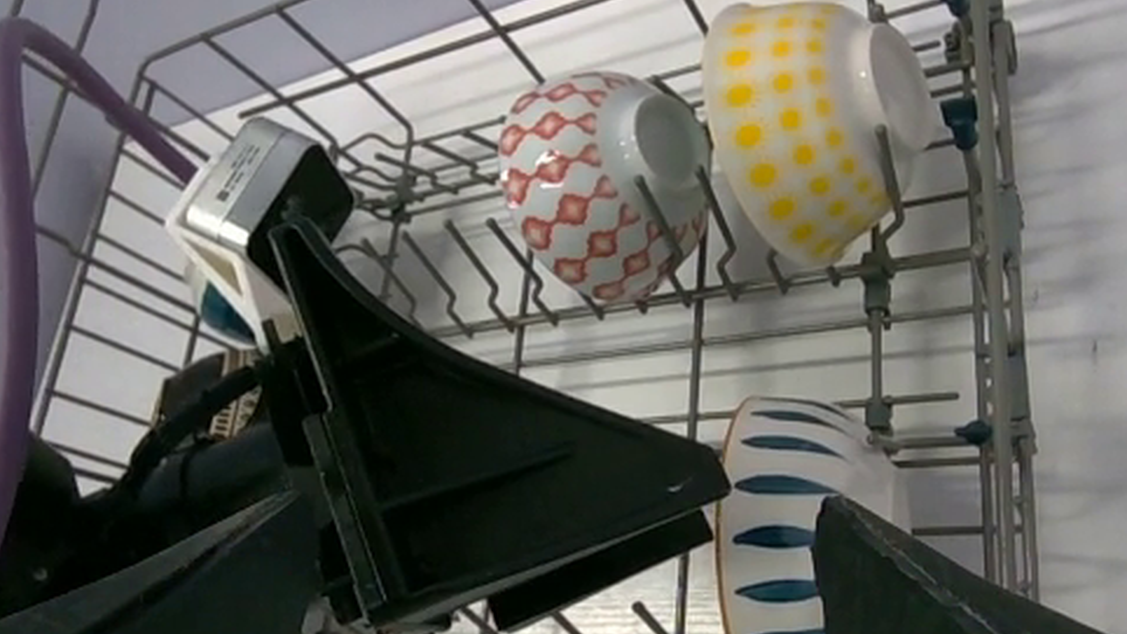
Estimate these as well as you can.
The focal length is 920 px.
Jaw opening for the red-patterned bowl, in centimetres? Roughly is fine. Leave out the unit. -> 10
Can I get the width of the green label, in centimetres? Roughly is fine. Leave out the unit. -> not in this picture
